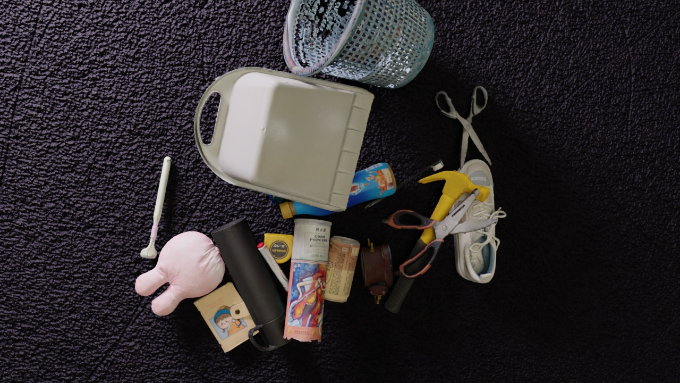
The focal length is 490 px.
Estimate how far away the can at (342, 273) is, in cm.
92.8
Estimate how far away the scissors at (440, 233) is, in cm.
90.7
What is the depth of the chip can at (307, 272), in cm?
89.0
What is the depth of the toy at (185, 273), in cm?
89.1
